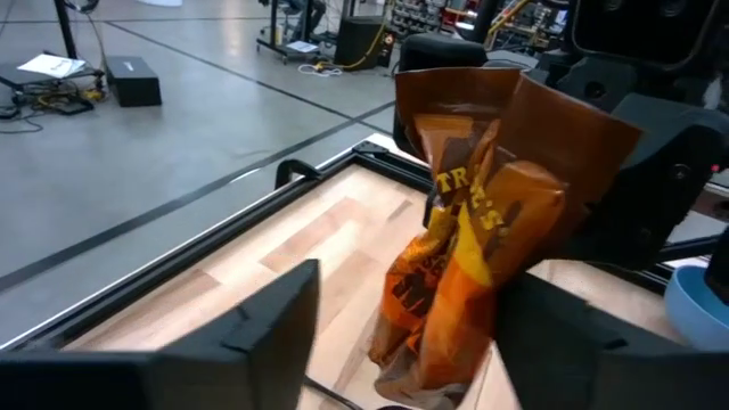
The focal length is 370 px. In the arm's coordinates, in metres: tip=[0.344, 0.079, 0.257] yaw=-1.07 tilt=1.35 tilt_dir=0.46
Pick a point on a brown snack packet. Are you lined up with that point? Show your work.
Brown snack packet: pixel (525, 152)
Going straight down, the gripper lands at: (384, 327)
Error right in the image ≈ 0.014 m
Error up in the image ≈ -0.012 m, ignoring height (the point only appears above the landing spot because of the viewpoint)
Image right, in the arm's axes = (cos(yaw), sin(yaw)) = (cos(-1.07), sin(-1.07)) = (0.480, -0.877)
Image up, in the arm's axes = (-sin(yaw), cos(yaw)) = (0.877, 0.480)
Move = error right · image right + error up · image up = 0.014 · (0.480, -0.877) + (-0.012) · (0.877, 0.480) = (-0.004, -0.018) m
Goal = tip + move = (0.344, 0.079) + (-0.004, -0.018) = (0.340, 0.061) m
Distance to move = √((-0.004)² + (-0.018)²) = 0.018 m
Lined up (within 0.02 m)? 0.018 < 0.02, so yes
